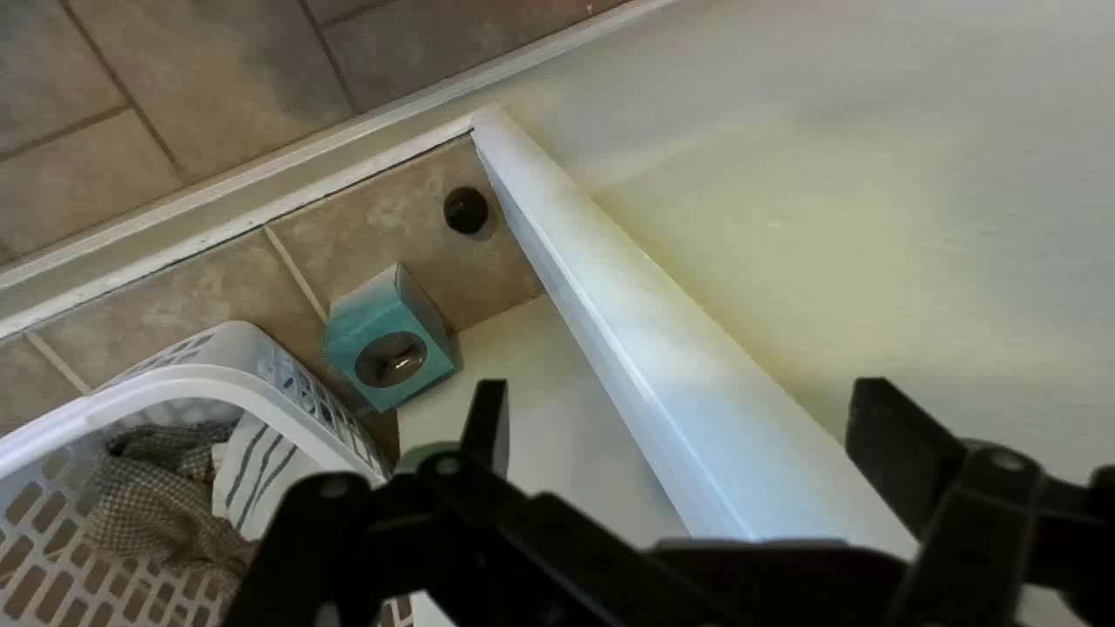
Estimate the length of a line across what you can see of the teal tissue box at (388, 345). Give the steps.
Real size ~ 15.7 cm
Endpoints: (354, 290), (419, 393)
Size in the image = sqrt((419 - 354)**2 + (393 - 290)**2) = 122 px
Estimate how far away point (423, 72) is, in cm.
109.4
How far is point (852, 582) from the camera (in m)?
0.089
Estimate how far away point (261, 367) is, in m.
0.711
